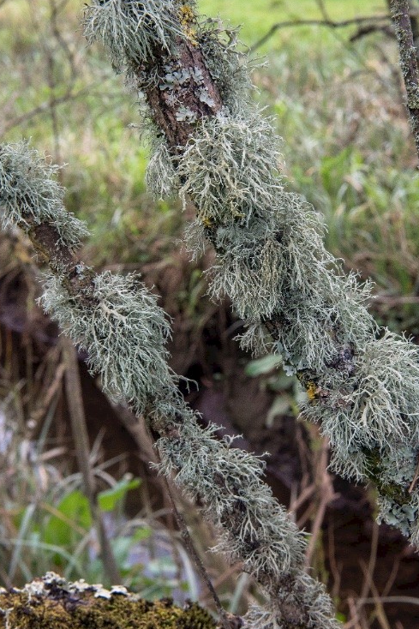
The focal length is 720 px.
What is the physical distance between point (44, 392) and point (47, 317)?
36 cm

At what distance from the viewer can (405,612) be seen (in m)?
2.22

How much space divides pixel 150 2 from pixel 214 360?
2236 mm

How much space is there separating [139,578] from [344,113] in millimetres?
2455

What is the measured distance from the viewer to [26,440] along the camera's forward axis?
2.22m

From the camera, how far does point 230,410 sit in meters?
2.66

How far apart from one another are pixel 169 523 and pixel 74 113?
8.43 feet

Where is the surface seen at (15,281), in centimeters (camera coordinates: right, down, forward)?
(-86, -15, 324)

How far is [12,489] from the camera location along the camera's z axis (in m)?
2.26

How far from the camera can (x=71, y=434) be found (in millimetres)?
2910

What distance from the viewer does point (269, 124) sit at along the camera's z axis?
0.59 m

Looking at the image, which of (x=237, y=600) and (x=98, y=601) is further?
(x=237, y=600)

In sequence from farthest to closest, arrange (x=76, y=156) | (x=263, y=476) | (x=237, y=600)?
1. (x=76, y=156)
2. (x=237, y=600)
3. (x=263, y=476)

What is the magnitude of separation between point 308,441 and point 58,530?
35.4 inches

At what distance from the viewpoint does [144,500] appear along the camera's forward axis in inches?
92.1

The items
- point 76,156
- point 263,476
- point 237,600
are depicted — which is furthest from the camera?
point 76,156

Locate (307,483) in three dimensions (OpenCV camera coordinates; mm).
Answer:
(321, 553, 2353)

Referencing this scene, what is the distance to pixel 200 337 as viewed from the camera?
8.76 ft

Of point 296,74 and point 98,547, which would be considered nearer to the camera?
point 98,547

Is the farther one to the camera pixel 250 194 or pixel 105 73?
pixel 105 73

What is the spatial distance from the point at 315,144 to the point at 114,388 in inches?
105

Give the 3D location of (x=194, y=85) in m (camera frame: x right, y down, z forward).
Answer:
(-0.01, -0.18, 0.57)

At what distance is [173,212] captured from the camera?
2.88 m
